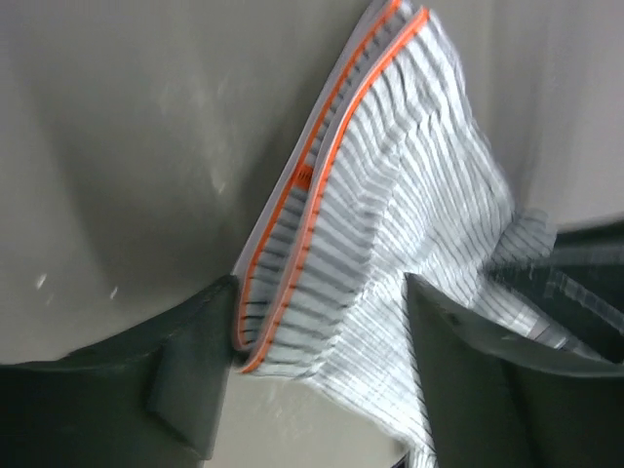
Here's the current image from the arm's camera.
The horizontal offset in the image from the tool tip to the striped cloth at column 391, row 189 is 3.2 centimetres right.
The approach depth from the fingertips to the striped cloth at column 391, row 189 is about 4.6 centimetres.
